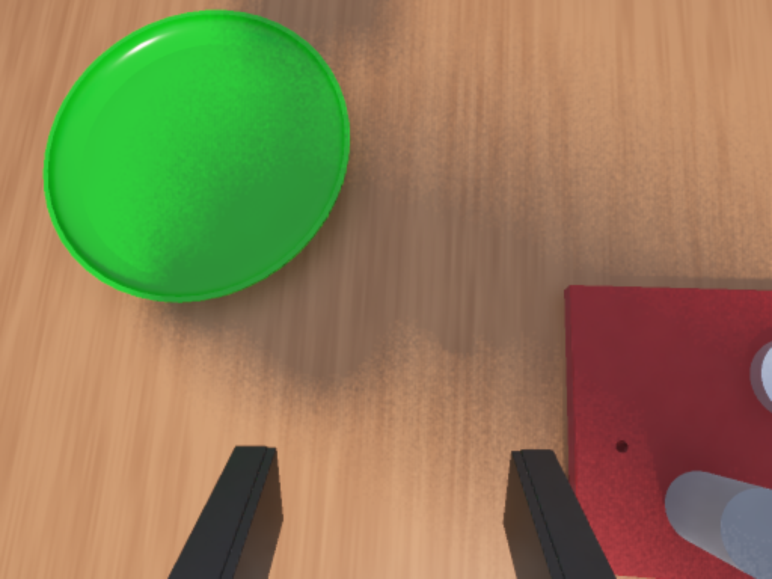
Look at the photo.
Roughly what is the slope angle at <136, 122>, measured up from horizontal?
Roughly 0°
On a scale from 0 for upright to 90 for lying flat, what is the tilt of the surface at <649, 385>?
Roughly 90°
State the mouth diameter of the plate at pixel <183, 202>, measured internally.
Roughly 5 inches
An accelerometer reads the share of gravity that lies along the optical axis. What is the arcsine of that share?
Roughly 77°
